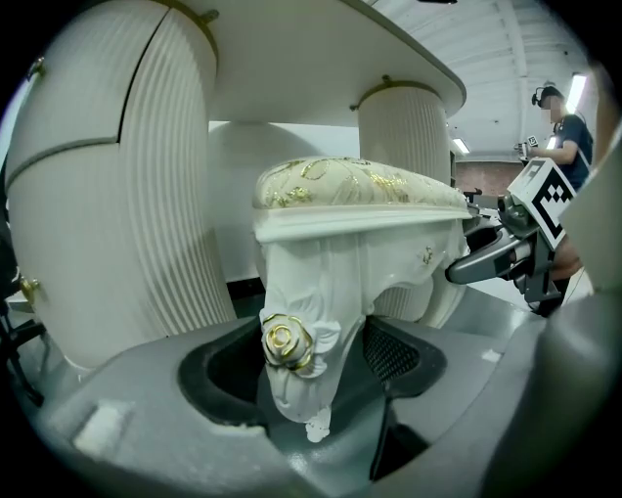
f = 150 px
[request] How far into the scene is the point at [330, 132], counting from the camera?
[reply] Approx. 55.3 cm
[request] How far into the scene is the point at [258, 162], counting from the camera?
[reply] Approx. 53.1 cm
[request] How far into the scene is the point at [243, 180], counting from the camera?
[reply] Approx. 53.2 cm
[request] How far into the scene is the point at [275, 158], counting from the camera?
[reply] Approx. 54.9 cm
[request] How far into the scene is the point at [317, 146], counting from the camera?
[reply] Approx. 58.6 cm
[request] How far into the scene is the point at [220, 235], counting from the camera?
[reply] Approx. 57.2 cm
